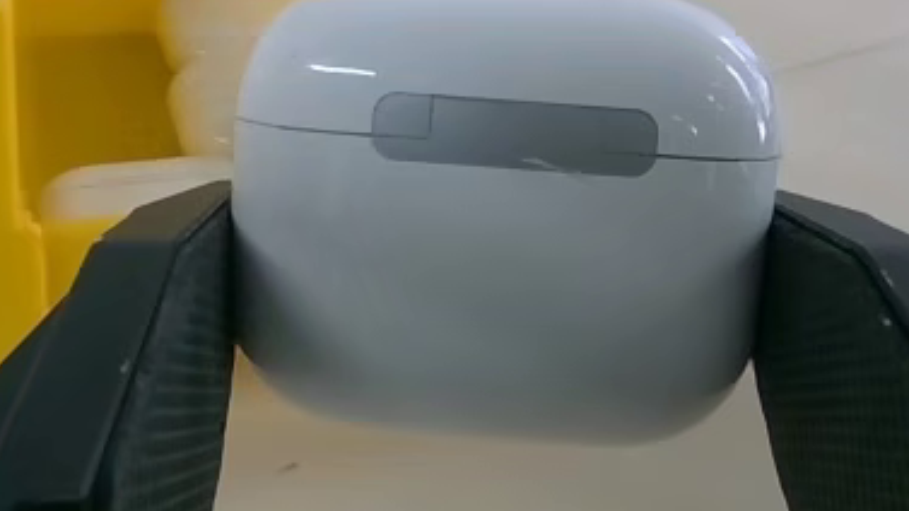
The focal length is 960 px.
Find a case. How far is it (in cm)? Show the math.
Pixel: (505, 206)
Endpoints: (232, 190), (766, 226)
Size in pixels = sqrt((766 - 232)^2 + (226 - 190)^2) = 535 px
True size ≈ 4.9 cm
Distance from the camera = focal length * true size / size in pixels = 960 * 4.9 / 535 = 8.8 cm
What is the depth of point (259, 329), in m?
0.091
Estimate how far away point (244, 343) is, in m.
0.092
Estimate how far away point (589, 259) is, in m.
0.085
